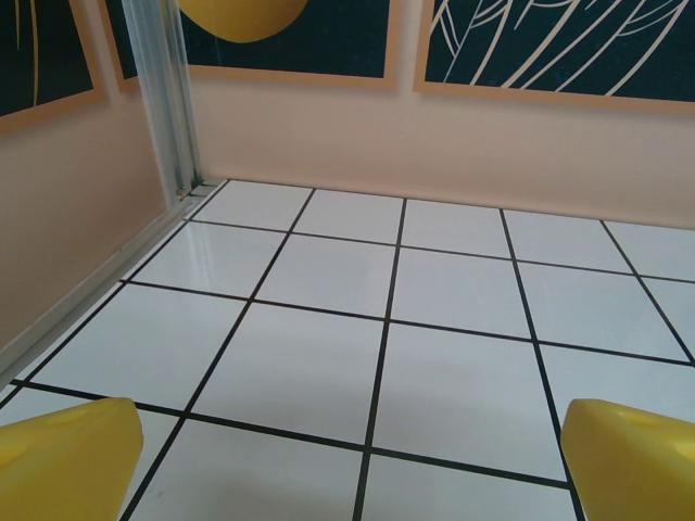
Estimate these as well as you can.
Operator: Between the metal post at (163, 104) and the point at (404, 363), which is further from where the shot was taken?
Robot: the metal post at (163, 104)
Operator: Check whether the distance from the camera to the point at (442, 45) exceeds 900 millimetres.
Robot: no
Operator: What is the distance between the camera and the point at (304, 297)? Say it as you would aloud.
Robot: three hundred eighteen millimetres
Operator: The point at (555, 255) vs the point at (131, 432): how much deeper into the scene is the first? Say it as you would aloud.
Robot: two hundred eighty-five millimetres
Operator: The point at (256, 461) and the point at (402, 138): which of them is farther from the lens?
Robot: the point at (402, 138)
